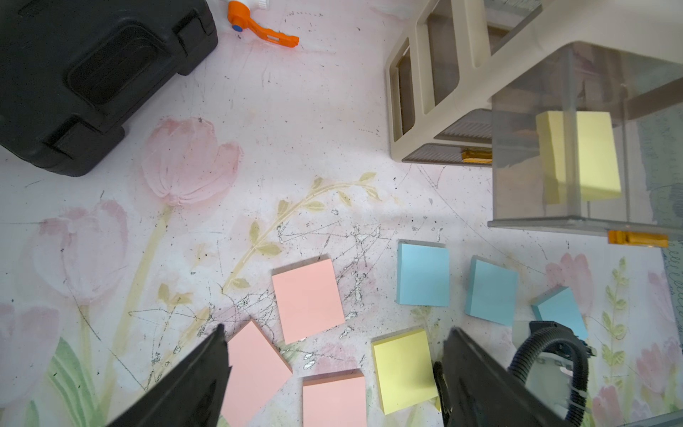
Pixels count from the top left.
Prompt: Should a stitched panorama frame go on the left or right edge to reveal more space on the side of the gripper opposite the pink note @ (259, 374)?
Response: right

Prompt: Which word, right or left, makes 'the pink note is not to the ___ of the gripper' true from the camera's view?
Response: right

